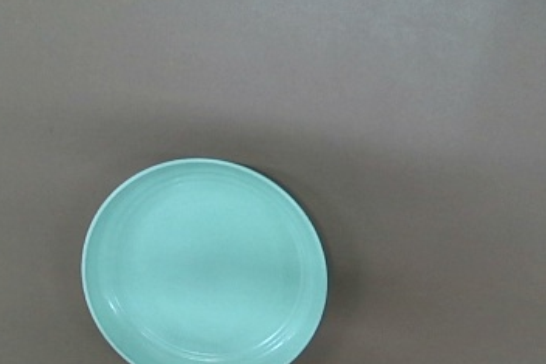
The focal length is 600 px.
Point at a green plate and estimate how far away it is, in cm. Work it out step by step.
Location: (205, 268)
Edge pixels: (118, 188), (291, 361)
Span in pixels = √((291 - 118)² + (361 - 188)²) = 245 px
Physical span ≈ 19.5 cm
Distance = focal length · physical span / span in pixels = 600 · 19.5 / 245 = 47.8 cm
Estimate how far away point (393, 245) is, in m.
0.484
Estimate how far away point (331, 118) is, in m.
0.462
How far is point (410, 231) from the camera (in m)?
0.480
